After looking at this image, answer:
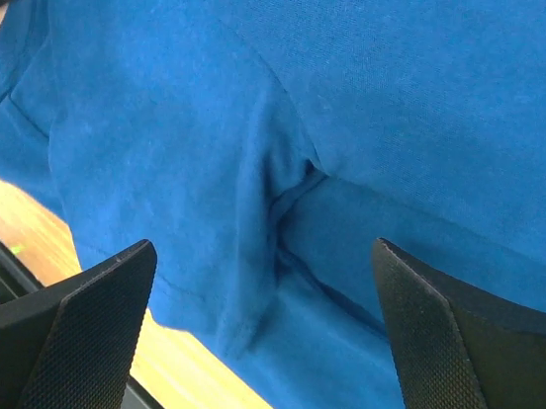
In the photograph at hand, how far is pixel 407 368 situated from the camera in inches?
4.40

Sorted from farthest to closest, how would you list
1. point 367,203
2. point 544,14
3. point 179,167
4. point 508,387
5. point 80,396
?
point 179,167, point 367,203, point 544,14, point 80,396, point 508,387

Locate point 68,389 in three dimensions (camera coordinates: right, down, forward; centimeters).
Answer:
(-4.7, 4.3, 8.9)

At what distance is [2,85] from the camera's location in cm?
25.5

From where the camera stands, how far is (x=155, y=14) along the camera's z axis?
0.19 meters

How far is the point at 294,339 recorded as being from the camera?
0.640ft

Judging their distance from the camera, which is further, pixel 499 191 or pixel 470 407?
pixel 499 191

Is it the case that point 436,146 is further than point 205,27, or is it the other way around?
point 205,27

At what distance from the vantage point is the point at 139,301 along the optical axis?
13.4cm

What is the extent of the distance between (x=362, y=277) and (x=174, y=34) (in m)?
0.14

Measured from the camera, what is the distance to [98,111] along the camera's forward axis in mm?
216

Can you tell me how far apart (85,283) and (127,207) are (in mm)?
131

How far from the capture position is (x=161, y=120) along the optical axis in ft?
0.66

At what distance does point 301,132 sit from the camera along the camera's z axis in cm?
16.2

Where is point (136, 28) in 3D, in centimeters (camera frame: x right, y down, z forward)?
(-6.9, -8.9, 19.4)

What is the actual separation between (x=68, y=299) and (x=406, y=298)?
88mm

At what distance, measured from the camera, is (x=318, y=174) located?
0.17 metres

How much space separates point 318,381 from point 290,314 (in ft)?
0.13

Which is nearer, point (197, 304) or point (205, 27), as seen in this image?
point (205, 27)

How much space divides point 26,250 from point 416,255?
0.30m

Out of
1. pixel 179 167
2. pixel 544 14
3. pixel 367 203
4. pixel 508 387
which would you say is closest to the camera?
pixel 508 387

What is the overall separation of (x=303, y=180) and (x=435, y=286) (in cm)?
8.4

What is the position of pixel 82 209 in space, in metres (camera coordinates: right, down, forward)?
(-0.118, 0.003, 0.240)
